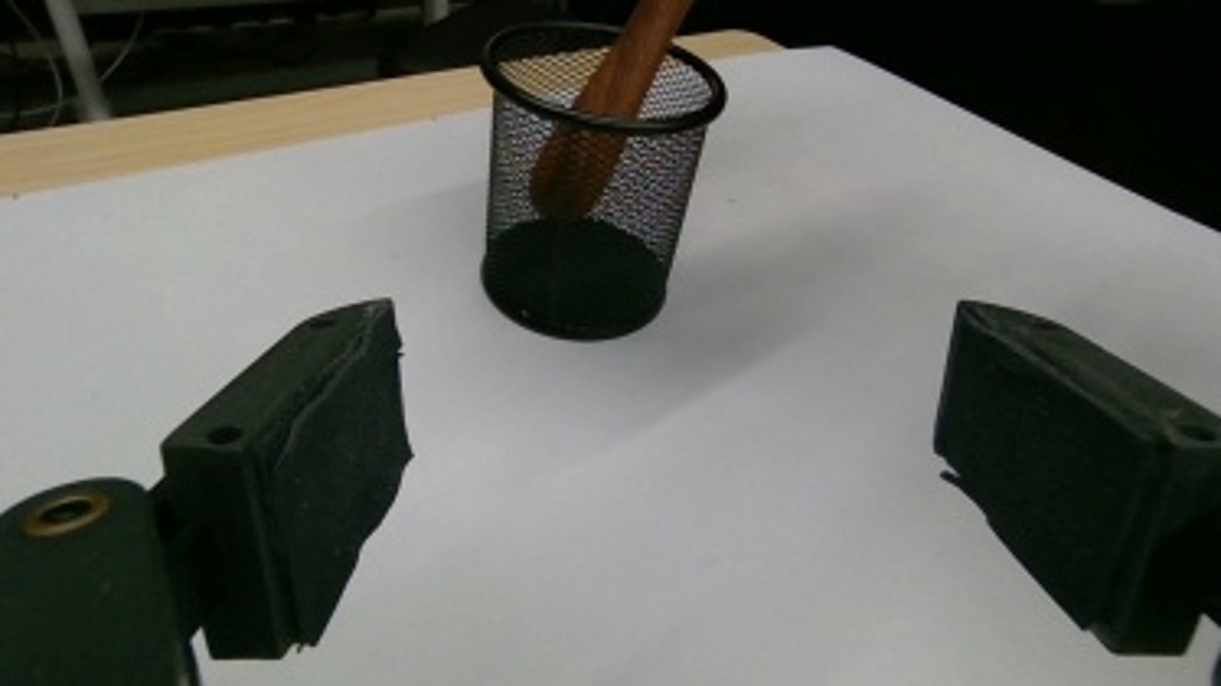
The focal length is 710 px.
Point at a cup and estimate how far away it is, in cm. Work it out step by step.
Location: (576, 266)
Endpoints: (602, 27), (602, 338)
Size in pixels = 338 − 27 = 311 px
Actual size ≈ 12.8 cm
Depth = focal length × actual size / size in pixels = 710 × 12.8 / 311 = 29.2 cm
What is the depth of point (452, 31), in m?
1.074
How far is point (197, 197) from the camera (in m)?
0.325
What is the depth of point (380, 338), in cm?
9.0
